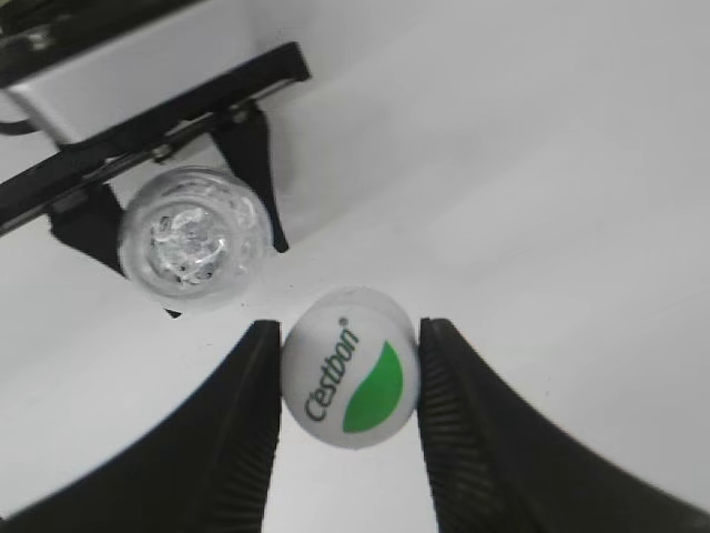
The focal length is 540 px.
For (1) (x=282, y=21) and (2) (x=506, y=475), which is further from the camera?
(1) (x=282, y=21)

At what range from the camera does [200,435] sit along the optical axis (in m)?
0.076

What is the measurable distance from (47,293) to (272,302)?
0.413 feet

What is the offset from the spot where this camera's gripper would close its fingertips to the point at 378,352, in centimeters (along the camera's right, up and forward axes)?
(0.5, 0.4, -1.2)

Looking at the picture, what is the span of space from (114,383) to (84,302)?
0.051 metres

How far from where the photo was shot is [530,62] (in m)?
0.328

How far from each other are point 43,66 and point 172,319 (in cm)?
19.7

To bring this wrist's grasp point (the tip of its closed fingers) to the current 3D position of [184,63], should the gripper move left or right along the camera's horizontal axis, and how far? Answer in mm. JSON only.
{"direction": "left", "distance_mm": 50}

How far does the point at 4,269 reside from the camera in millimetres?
307

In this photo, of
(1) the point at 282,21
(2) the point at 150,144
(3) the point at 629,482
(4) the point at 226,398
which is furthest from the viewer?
(1) the point at 282,21

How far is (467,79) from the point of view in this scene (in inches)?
12.78

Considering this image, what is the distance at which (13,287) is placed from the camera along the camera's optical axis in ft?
1.014

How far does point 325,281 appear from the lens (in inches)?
12.90

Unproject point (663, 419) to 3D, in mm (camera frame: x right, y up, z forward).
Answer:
(198, -112, 355)

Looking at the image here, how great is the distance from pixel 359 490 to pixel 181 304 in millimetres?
189

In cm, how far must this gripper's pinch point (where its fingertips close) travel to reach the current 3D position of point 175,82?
10.1

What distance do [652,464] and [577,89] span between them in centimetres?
24.5

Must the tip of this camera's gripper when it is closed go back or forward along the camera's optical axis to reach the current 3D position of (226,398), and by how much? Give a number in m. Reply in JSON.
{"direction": "back", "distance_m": 0.036}

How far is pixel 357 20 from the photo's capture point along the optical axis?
31.4cm

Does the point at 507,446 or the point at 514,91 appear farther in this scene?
the point at 514,91

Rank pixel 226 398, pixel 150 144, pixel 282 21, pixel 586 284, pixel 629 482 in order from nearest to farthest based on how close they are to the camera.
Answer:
1. pixel 629 482
2. pixel 226 398
3. pixel 150 144
4. pixel 282 21
5. pixel 586 284

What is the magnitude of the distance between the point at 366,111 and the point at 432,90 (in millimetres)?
41

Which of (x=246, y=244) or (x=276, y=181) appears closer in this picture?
(x=246, y=244)

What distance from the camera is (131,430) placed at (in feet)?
1.065

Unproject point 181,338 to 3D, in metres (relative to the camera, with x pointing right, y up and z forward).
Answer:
(-0.104, -0.054, 0.322)

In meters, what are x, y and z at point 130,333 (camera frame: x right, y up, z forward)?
(-0.132, -0.051, 0.319)

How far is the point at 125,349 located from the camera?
12.57 inches
